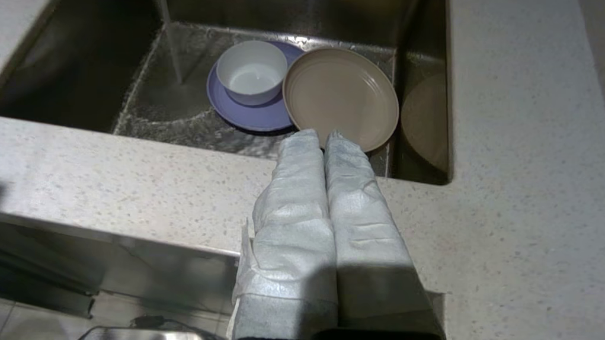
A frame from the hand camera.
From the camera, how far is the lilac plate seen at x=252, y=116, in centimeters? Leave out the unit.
61.9
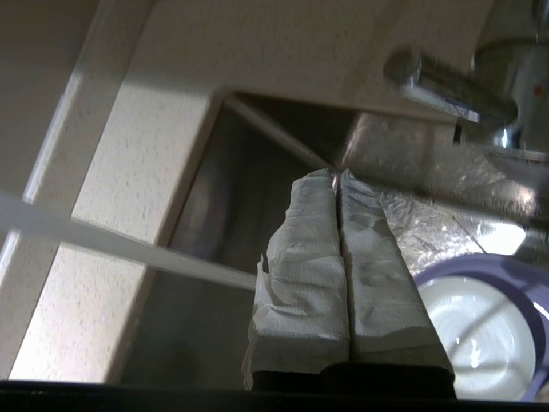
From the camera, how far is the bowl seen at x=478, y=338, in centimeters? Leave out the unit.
31.9
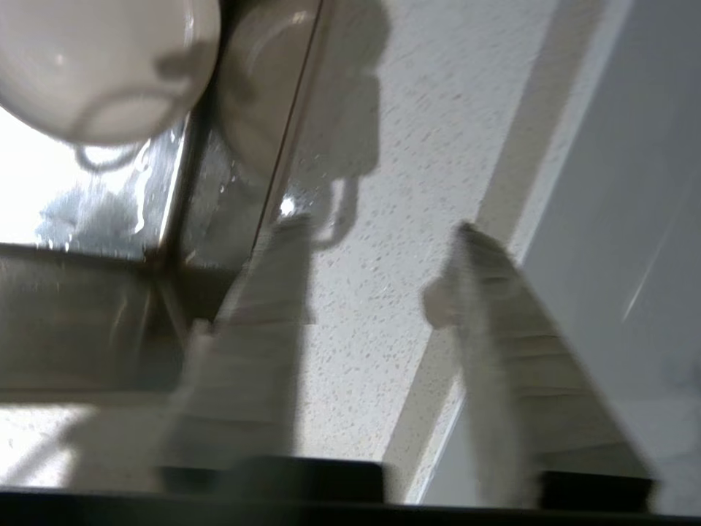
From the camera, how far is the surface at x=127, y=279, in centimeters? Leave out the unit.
43.6
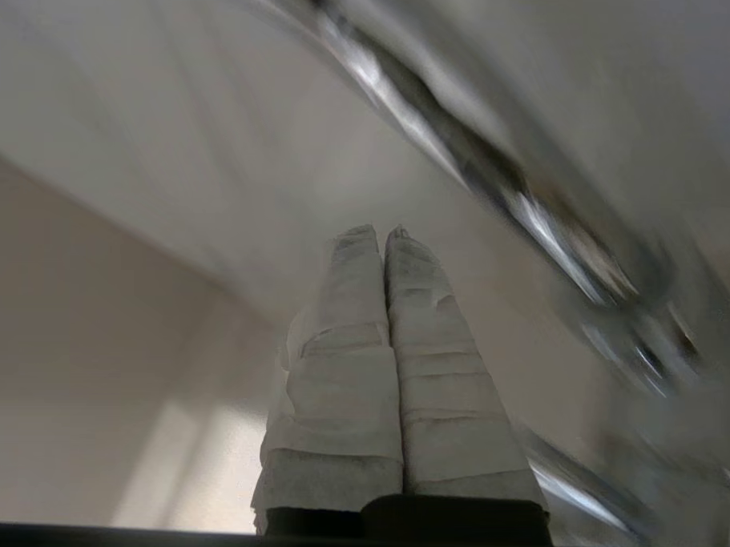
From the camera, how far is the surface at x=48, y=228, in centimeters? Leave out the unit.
41.6
